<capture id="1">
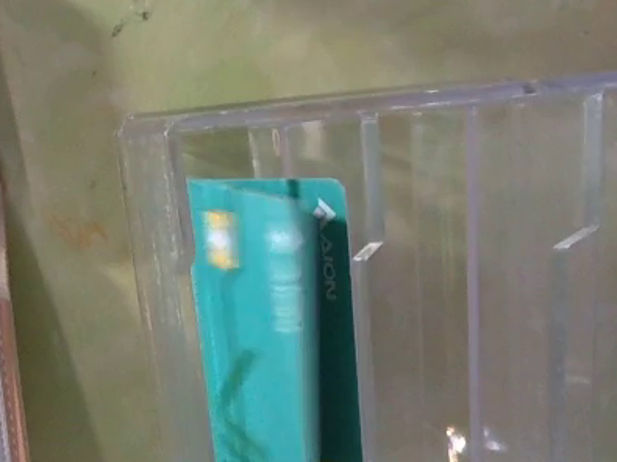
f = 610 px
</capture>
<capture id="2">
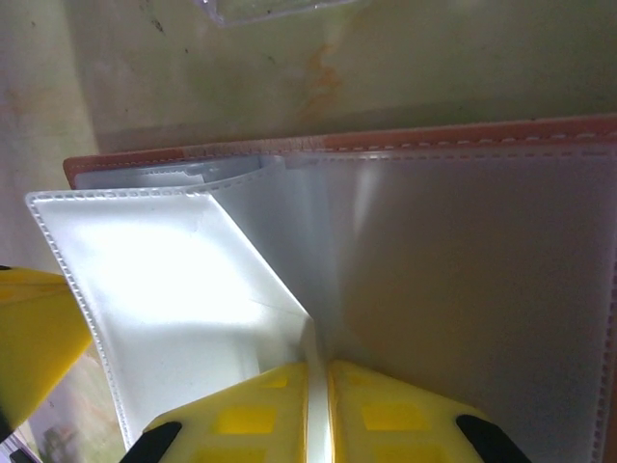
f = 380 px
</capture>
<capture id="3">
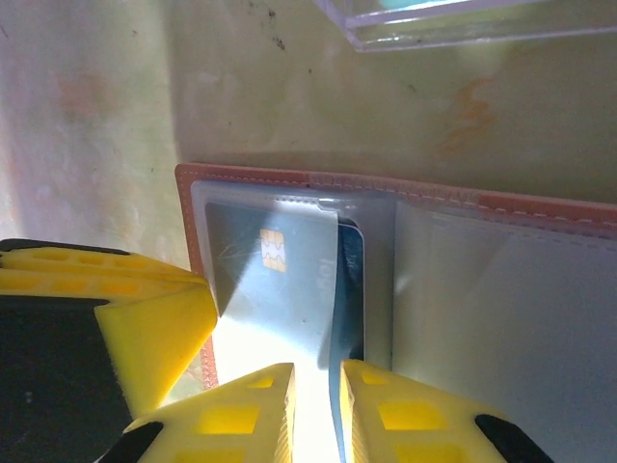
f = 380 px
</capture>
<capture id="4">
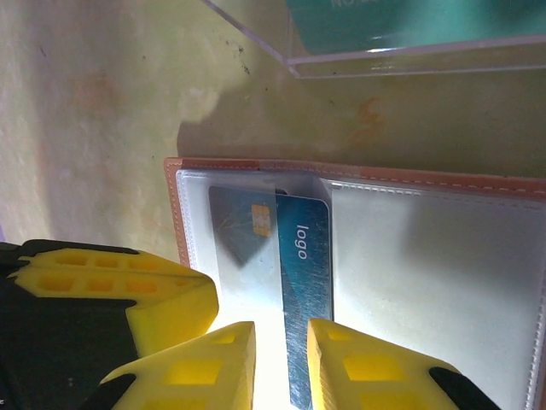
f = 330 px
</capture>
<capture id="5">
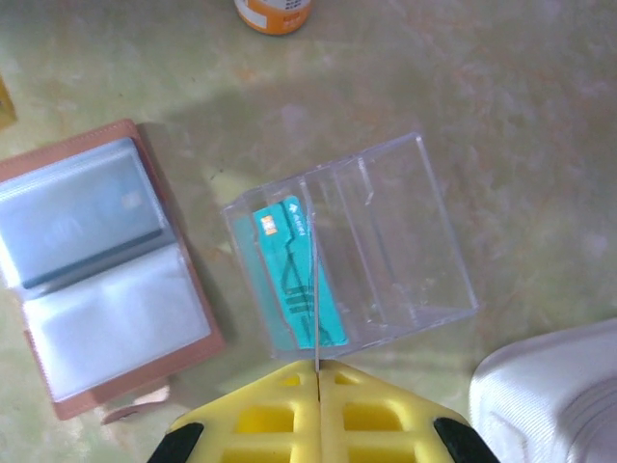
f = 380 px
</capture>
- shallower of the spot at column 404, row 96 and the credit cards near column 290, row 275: the credit cards near column 290, row 275
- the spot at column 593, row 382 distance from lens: 199mm
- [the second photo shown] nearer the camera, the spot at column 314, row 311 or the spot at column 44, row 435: the spot at column 314, row 311
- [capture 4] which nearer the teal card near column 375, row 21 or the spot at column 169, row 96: the teal card near column 375, row 21
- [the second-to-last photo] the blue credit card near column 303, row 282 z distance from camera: 110mm
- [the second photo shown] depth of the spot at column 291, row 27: 73mm
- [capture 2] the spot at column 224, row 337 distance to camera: 96mm
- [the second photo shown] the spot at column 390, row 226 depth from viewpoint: 74mm
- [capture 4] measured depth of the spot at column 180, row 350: 73mm
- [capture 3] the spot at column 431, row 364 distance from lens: 91mm
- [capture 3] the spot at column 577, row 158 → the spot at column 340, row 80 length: 50mm
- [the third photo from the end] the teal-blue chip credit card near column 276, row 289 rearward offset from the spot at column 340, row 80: 23mm
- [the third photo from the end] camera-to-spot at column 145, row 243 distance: 166mm
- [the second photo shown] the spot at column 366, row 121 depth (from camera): 70mm
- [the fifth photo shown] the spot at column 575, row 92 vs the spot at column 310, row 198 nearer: the spot at column 310, row 198
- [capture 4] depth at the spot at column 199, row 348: 74mm
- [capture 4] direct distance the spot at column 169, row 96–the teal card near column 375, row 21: 99mm
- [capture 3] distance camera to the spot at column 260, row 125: 104mm
